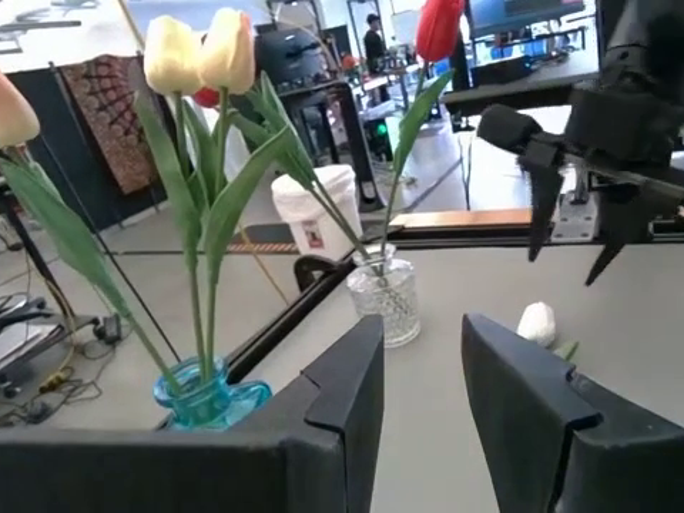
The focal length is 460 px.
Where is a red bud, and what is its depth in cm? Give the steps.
Pixel: (429, 36)
Edges: (418, 25), (457, 33)
Apparent size = √((457 − 418)² + (33 − 25)²) = 40 px
Real size ≈ 2.8 cm
Distance from the camera = focal length × real size / apparent size = 460 × 2.8 / 40 = 32.2 cm
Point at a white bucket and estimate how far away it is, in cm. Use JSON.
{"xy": [322, 241], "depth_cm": 249.2}
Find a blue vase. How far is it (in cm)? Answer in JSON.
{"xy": [214, 403], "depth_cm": 28.6}
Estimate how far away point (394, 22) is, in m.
5.11
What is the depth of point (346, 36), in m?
4.93
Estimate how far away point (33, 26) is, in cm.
432.3
